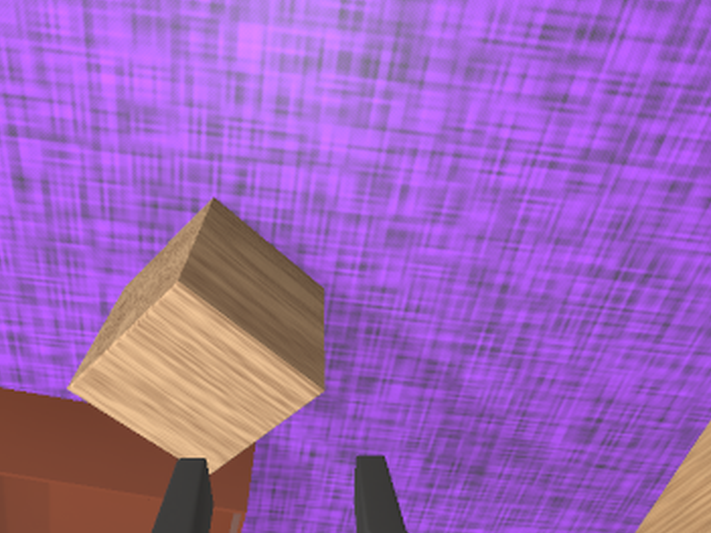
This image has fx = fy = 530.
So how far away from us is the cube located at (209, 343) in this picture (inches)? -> Approximately 6.2 inches.
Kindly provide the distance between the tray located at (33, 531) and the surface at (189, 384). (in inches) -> Approximately 8.3 inches.
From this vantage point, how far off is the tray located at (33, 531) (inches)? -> Approximately 11.4 inches.
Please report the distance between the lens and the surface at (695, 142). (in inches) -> Approximately 7.7 inches.
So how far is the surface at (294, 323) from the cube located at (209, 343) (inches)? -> Approximately 1.3 inches.
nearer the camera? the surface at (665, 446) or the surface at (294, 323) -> The surface at (294, 323).
